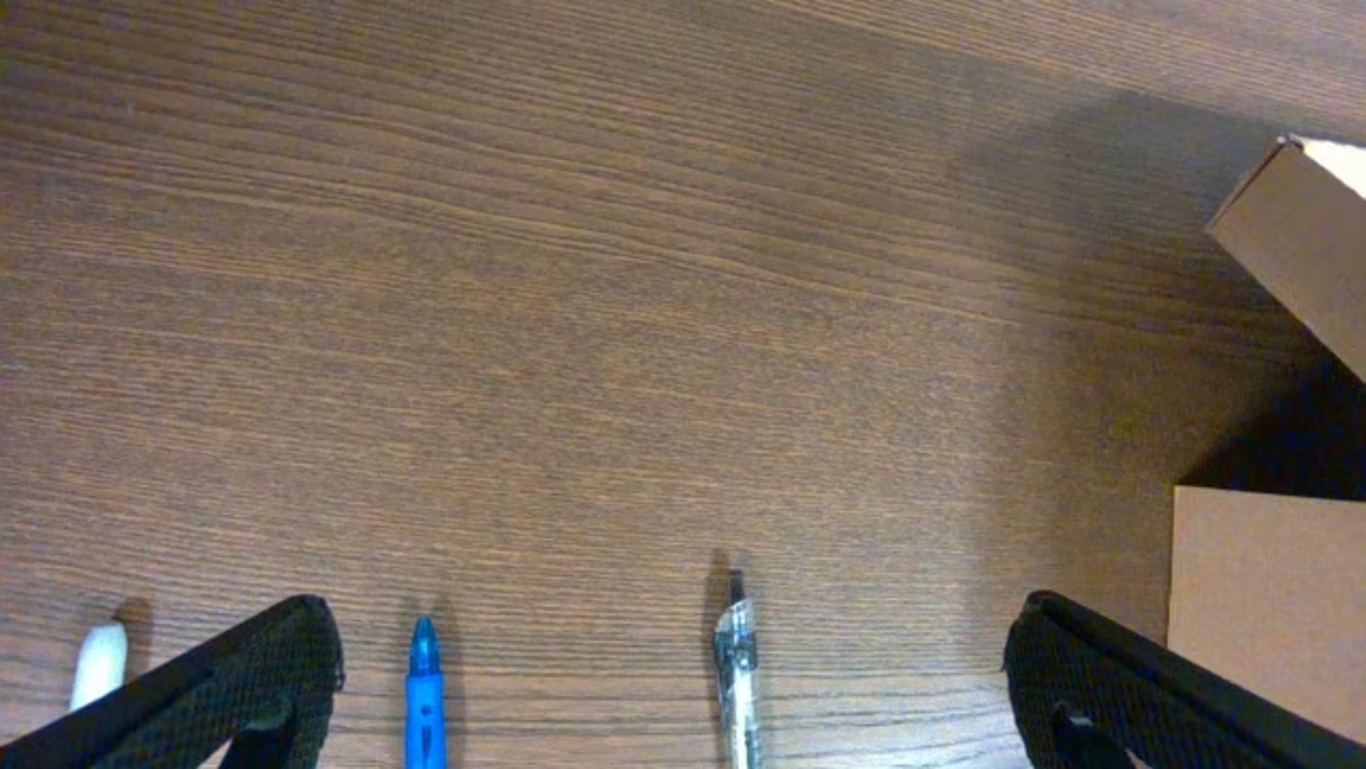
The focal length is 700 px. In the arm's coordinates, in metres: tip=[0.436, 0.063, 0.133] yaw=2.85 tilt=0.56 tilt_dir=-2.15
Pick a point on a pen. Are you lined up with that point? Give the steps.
Pen: pixel (737, 639)
Where the gripper would land: (606, 515)
Error right in the picture: about 0.045 m
Error up in the picture: about -0.043 m
Picture right, in the arm's axes = (cos(yaw), sin(yaw)) = (cos(2.85), sin(2.85)) = (-0.958, 0.287)
Picture up, in the arm's axes = (-sin(yaw), cos(yaw)) = (-0.287, -0.958)
Move = error right * picture right + error up * picture up = 0.045 * (-0.958, 0.287) + (-0.043) * (-0.287, -0.958) = (-0.031, 0.054) m
Target = tip + move = (0.436, 0.063) + (-0.031, 0.054) = (0.405, 0.117) m
Distance to move = sqrt((-0.031)^2 + 0.054^2) = 0.062 m
Lined up (within 0.02 m)? 0.062 >= 0.02, so no
